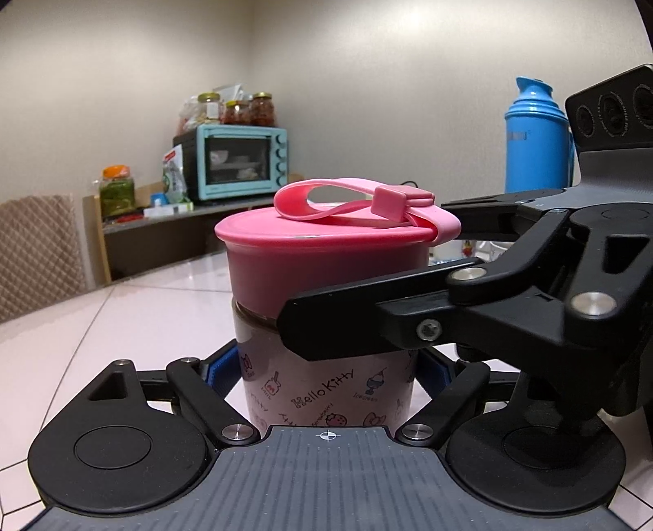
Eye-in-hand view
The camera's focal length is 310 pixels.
The table at (x=123, y=319) — depth? Tell me briefly.

Roughly 31.4 cm from the viewpoint.

Out of the bottle at (x=327, y=392) and the spot at pixel (x=158, y=173), which is closer in? Answer in a sentence.

The bottle at (x=327, y=392) is in front.

what is distance between the table at (x=123, y=319) and the spot at pixel (x=158, y=173)
Answer in a sentence.

My estimate is 102.0 cm.

Which one is closer to the lens, the spot at pixel (x=224, y=61) or the spot at pixel (x=324, y=286), in this image? Answer in a sentence.

The spot at pixel (x=324, y=286) is the nearer one.

Camera-wise, the spot at pixel (x=325, y=274) or the spot at pixel (x=326, y=142), which is closer? Answer in a sentence.

The spot at pixel (x=325, y=274) sits closer.

Depth ordering question: the spot at pixel (x=327, y=409) in front of the spot at pixel (x=388, y=75) relative to the camera?

Yes.

What is the true 3D distance from the spot at pixel (x=326, y=142) to the bottle at (x=327, y=392)? Tell me briefly.

About 121.3 cm, straight-line.

